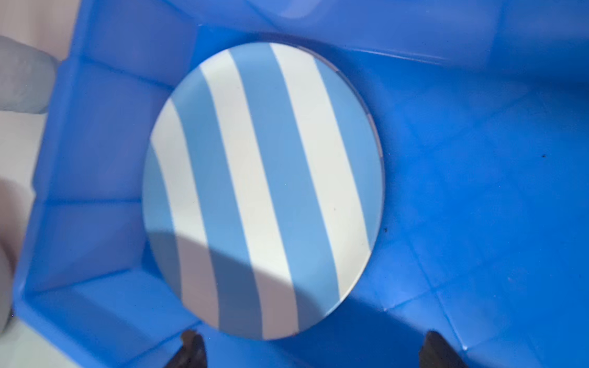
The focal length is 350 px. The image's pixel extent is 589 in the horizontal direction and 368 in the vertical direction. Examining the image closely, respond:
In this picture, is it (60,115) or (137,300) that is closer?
(60,115)

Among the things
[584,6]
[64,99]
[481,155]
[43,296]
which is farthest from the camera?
[43,296]

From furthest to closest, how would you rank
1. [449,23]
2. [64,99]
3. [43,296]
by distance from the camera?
[43,296]
[64,99]
[449,23]

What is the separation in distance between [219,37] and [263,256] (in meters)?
0.173

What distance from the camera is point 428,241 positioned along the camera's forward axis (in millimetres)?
225

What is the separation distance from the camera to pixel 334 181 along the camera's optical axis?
0.764ft

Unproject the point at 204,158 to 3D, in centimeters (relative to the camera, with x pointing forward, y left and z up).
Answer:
(27.8, 6.9, 1.9)

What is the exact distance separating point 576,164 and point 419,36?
0.368 feet

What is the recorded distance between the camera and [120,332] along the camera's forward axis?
0.800ft

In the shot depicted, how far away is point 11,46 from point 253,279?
1.091 feet

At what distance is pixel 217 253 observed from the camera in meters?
0.274

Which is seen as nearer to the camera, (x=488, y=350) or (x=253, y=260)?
(x=488, y=350)

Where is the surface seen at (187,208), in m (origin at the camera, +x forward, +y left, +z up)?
(0.285, 0.083, -0.017)

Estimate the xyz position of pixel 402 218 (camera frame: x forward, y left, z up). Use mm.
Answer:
(232, -72, -20)

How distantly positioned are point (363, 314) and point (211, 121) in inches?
6.81

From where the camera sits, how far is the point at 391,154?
0.234 m

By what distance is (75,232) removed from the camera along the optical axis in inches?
10.66

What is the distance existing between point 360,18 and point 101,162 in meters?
0.211

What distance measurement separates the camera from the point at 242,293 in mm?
264

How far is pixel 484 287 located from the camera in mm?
211

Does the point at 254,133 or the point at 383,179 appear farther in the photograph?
the point at 254,133

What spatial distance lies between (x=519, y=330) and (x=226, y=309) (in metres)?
0.190

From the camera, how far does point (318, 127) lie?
23.8 centimetres
